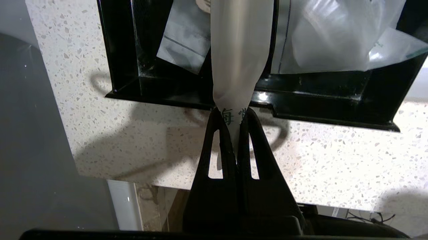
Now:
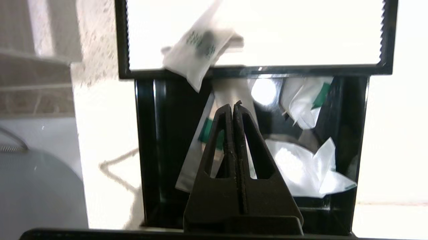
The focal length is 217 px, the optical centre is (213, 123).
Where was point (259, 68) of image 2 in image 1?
out of view
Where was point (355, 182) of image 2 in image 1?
[426, 45]
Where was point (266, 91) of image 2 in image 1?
out of view
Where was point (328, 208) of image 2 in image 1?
[359, 97]
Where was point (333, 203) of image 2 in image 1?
[369, 91]
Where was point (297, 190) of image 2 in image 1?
[328, 60]
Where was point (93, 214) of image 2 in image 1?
[59, 92]
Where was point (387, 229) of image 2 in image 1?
[424, 131]
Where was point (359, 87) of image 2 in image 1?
out of view
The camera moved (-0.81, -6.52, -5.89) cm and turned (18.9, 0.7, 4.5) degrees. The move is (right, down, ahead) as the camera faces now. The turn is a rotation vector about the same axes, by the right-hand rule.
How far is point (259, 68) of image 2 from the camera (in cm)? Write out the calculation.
In image 1: out of view, so can't triangulate
Depth ≈ 17.1 cm
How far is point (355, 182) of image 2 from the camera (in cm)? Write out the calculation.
In image 1: (426, 45)
Lens distortion: small
Without the rotation = (426, 45) rotated by (-18.9, -0.7, -4.5) degrees = (403, 105)
Shift in y = 105 - 182 = -77 px
Pixels from centre = 105 - 123 = -18 px
Depth = (focal length × move down - pixels from centre × move ahead) / shift = (217 × (-6.52) - (-18) × (-5.89)) / (-77) = (-1414.84 - 106.02) / (-77) = -1520.86 / (-77) = 19.8 cm
